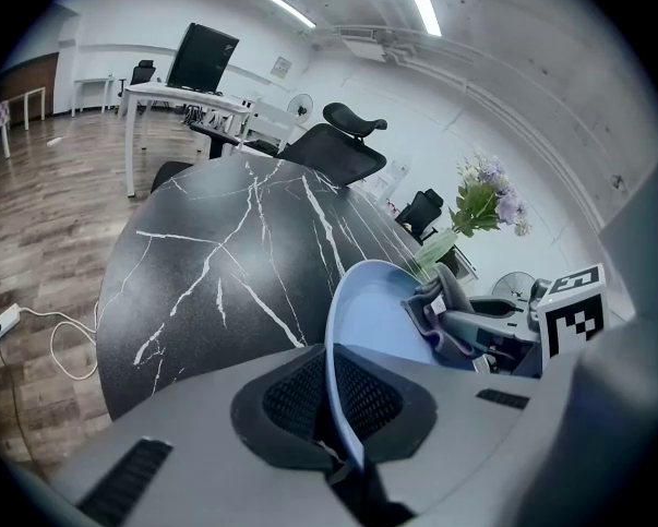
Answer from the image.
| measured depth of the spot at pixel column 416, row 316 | 0.20 m |
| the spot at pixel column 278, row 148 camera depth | 1.29 m |
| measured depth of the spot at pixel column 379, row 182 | 2.62 m |
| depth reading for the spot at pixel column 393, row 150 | 2.48 m |
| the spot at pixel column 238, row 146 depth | 1.04 m |
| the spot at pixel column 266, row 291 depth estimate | 0.13 m |
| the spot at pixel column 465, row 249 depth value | 2.16 m |
